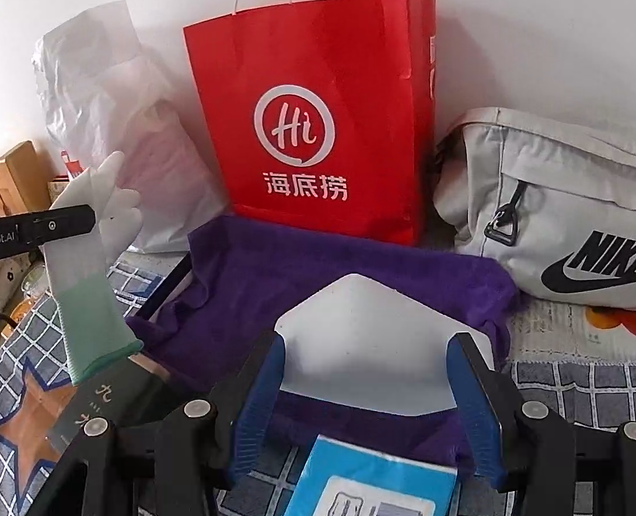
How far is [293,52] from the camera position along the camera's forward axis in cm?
27.4

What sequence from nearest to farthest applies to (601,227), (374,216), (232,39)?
(601,227) < (232,39) < (374,216)

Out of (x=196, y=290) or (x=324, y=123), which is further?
(x=196, y=290)

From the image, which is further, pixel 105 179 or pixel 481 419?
pixel 105 179

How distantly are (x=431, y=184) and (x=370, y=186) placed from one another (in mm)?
82

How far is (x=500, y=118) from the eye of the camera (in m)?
0.263

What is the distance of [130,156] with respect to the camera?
352 millimetres

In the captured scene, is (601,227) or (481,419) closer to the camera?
(481,419)

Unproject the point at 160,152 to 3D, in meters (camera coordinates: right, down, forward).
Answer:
(-0.188, -0.120, 0.381)

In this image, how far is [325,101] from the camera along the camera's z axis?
0.968 ft

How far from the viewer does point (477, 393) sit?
78mm

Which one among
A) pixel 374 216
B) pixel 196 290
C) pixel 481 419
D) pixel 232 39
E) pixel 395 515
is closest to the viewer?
pixel 481 419

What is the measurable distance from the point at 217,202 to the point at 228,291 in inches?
5.09

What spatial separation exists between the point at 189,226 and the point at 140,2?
35.9 centimetres

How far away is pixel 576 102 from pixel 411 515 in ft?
1.388

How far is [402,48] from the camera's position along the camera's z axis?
24.3cm

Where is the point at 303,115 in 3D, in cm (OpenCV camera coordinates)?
(-1.6, -13.0, 31.2)

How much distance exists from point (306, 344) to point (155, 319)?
0.974 ft

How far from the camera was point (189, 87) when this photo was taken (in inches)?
17.99

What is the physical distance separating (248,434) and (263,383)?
0.65 inches

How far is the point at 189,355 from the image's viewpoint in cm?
32.9

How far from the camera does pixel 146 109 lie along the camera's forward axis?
0.364 meters

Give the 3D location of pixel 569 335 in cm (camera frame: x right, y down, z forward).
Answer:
(23.8, 7.8, 27.9)
